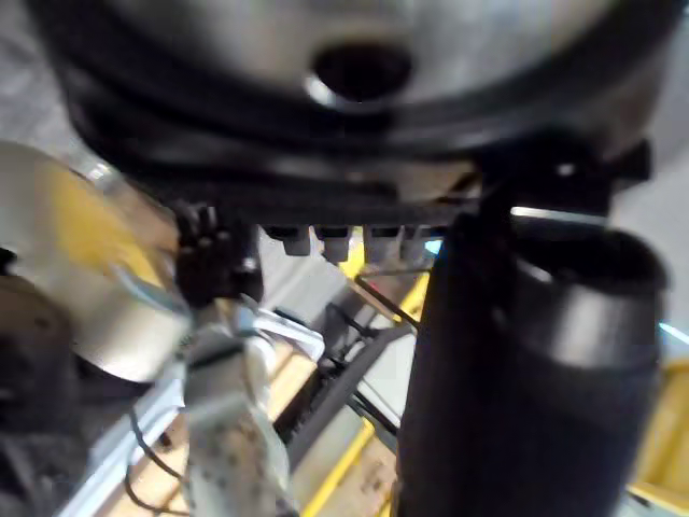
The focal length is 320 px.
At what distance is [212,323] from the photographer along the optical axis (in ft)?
0.94

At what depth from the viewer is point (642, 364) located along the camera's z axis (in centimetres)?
4.3

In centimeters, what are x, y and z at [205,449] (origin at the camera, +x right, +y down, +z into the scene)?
(-11.6, 13.3, 24.6)

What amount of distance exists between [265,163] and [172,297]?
0.904 feet

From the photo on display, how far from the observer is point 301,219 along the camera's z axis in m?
0.09

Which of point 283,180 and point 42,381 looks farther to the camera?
point 42,381

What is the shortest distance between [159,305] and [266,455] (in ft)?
0.47

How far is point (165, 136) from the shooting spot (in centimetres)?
4.8

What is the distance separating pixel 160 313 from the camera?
0.848 ft

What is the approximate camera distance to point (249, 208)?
0.07 metres

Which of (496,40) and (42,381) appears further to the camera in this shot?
(42,381)

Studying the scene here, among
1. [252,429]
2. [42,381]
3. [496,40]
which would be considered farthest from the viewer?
[252,429]

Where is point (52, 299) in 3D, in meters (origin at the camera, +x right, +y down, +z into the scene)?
(-0.200, 0.016, 0.210)

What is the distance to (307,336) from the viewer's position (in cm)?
63.2

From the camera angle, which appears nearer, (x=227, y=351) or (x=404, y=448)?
(x=404, y=448)

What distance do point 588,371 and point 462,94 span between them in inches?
1.63

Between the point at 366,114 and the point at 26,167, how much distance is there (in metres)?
0.30

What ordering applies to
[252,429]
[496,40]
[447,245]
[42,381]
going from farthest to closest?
[252,429], [42,381], [447,245], [496,40]

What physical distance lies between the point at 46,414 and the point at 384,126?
0.24 m

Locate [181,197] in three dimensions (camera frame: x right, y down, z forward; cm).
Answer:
(-3.4, -1.5, 6.2)

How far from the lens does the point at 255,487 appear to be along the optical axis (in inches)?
9.24

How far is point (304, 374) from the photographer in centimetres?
69.9

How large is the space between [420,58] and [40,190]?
300mm
